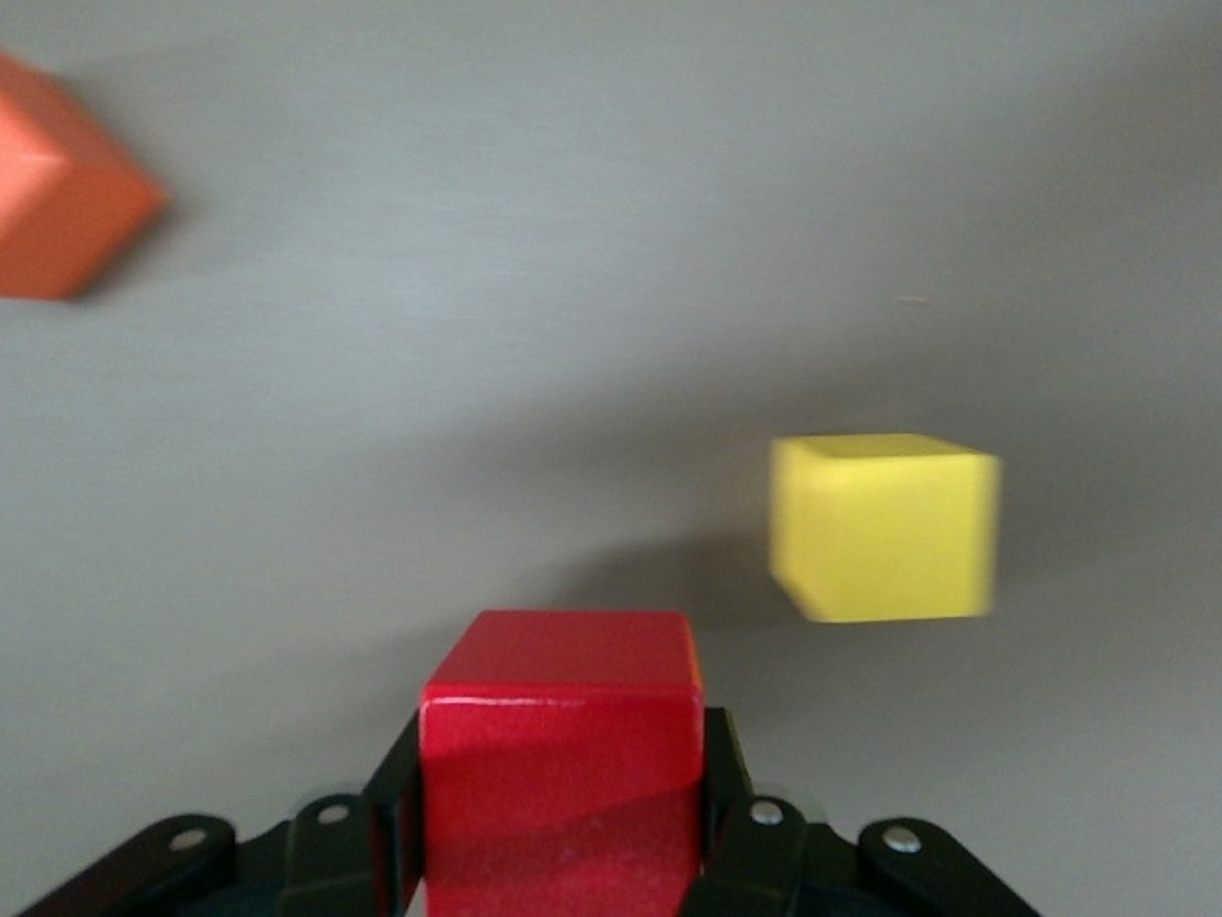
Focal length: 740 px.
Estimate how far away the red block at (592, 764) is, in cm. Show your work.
Actual span ≈ 4.8 cm
Edge pixels: (422, 764), (701, 764)
Apparent span = 701 − 422 = 279 px
Distance from the camera = focal length × actual span / apparent span = 740 × 4.8 / 279 = 12.7 cm
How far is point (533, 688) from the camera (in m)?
0.13
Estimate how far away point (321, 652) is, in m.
0.26
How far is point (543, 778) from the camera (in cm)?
12.6
